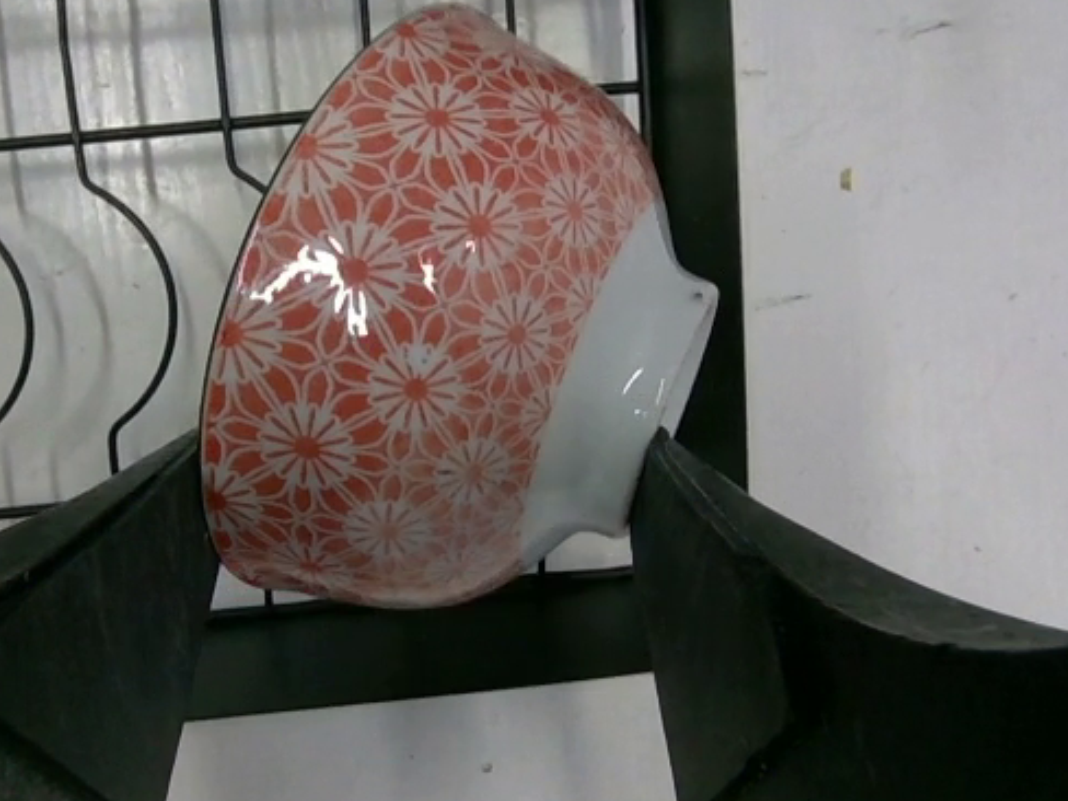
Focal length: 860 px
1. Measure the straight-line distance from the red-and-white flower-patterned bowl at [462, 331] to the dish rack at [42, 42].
about 16.8 cm
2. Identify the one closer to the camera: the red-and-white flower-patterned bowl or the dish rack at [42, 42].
the red-and-white flower-patterned bowl
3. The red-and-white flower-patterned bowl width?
about 6.8 cm
